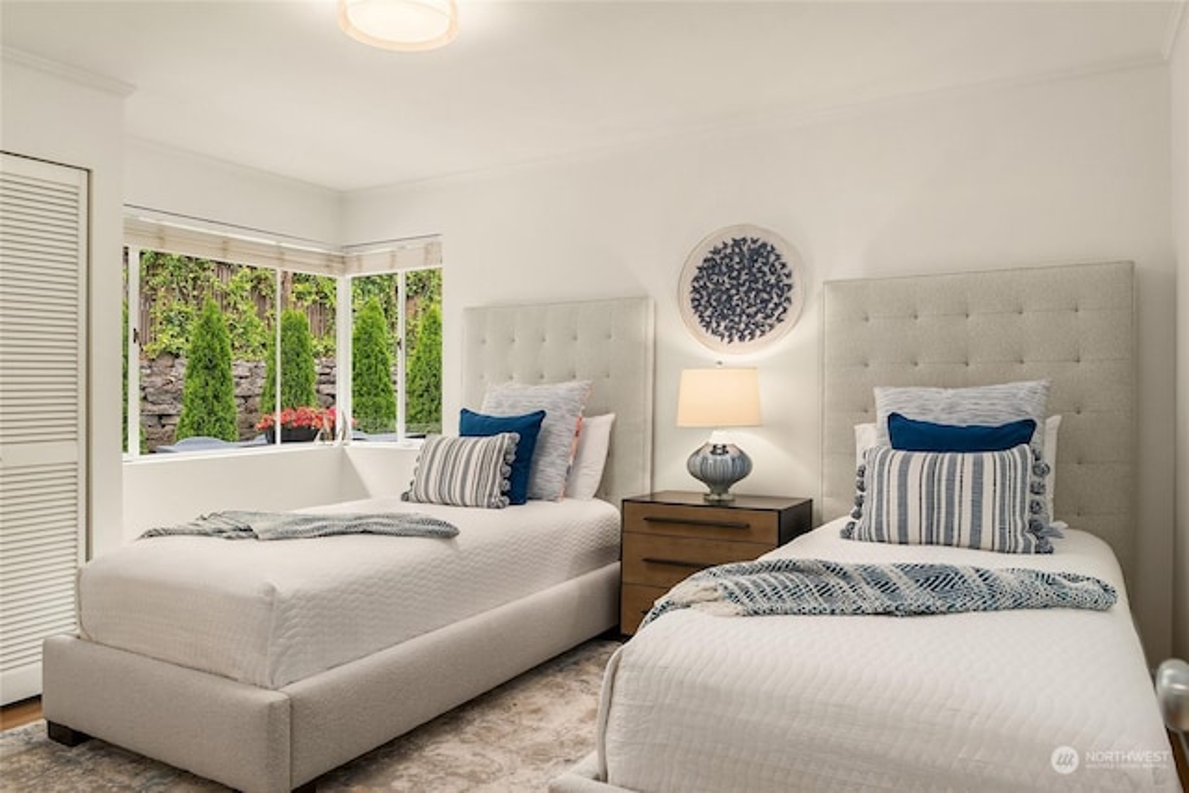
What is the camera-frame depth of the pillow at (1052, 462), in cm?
305.7
